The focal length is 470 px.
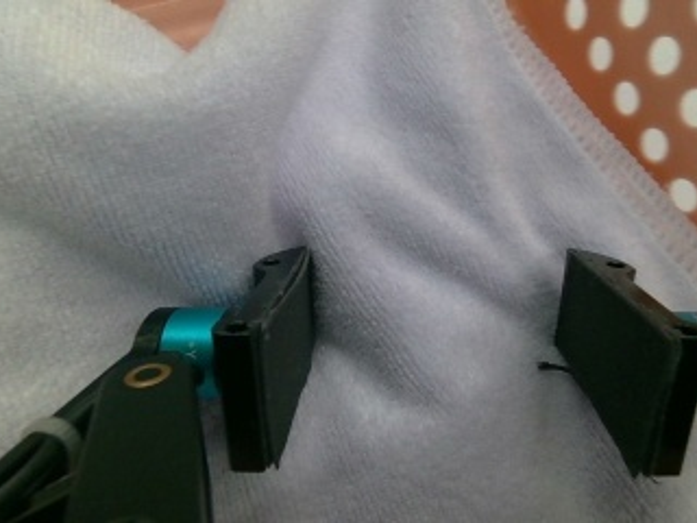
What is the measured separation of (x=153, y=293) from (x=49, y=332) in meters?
0.021

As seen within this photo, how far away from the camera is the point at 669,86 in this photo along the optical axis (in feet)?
0.358

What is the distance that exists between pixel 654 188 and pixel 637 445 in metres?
0.063

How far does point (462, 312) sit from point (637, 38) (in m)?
0.083

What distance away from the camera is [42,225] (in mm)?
98

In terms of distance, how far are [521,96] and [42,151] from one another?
4.46 inches

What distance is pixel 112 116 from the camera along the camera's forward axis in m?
0.093

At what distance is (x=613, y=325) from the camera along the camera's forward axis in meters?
0.080

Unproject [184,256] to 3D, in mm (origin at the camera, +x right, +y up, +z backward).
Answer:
(-33, 1, -100)

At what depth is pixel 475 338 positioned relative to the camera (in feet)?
0.366

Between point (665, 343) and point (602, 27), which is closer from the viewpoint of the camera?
point (665, 343)

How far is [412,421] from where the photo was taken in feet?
0.325

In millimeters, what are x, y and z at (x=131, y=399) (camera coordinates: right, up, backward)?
(-28, -18, -64)

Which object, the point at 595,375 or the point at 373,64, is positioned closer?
the point at 595,375

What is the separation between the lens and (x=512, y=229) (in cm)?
11.8

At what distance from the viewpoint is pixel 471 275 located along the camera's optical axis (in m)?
0.116

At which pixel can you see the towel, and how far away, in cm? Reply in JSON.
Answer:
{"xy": [94, 164], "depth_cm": 9.4}

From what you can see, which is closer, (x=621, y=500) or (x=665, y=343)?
(x=665, y=343)
